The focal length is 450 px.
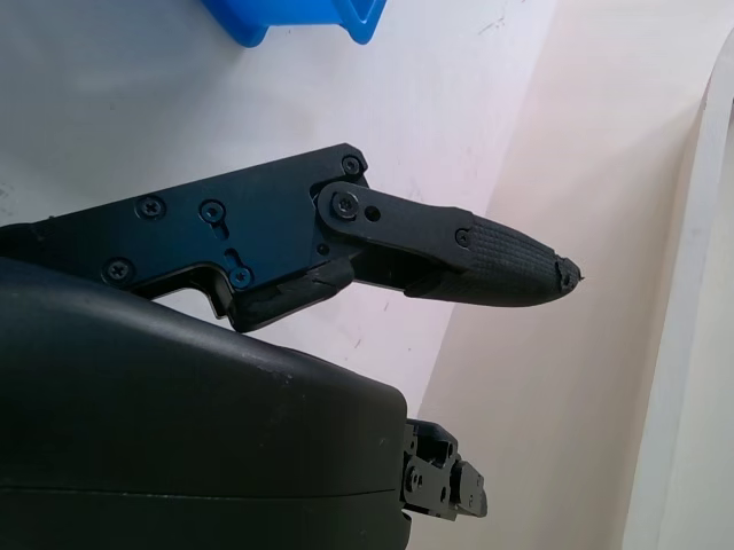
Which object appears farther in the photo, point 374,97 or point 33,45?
point 374,97

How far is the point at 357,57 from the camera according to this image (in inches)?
10.81

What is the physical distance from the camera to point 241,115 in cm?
21.8

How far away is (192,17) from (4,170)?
0.098 meters

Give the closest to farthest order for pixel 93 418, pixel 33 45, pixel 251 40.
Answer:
pixel 93 418 < pixel 33 45 < pixel 251 40

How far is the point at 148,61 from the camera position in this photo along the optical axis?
18.2 centimetres

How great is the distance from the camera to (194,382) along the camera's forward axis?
58 mm

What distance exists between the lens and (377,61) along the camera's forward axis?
0.289 metres

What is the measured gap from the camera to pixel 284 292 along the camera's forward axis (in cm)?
7.7

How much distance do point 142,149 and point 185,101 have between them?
29 millimetres

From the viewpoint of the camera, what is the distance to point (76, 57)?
6.43 inches

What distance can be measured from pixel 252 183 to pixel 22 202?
132mm

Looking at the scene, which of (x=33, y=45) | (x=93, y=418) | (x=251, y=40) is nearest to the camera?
(x=93, y=418)

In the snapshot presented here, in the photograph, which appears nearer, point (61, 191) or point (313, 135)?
point (61, 191)

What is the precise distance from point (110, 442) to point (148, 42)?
7.23 inches

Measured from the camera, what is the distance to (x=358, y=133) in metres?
0.284

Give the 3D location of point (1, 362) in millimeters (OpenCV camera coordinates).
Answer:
(-39, 9, 46)

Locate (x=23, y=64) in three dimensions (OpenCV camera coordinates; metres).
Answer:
(-0.121, -0.072, 0.153)

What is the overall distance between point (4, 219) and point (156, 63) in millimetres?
84

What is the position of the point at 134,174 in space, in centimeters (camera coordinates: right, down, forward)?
(-9.9, -4.2, 18.4)

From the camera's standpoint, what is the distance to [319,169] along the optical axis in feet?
0.272

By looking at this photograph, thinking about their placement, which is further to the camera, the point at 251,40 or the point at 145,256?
the point at 251,40
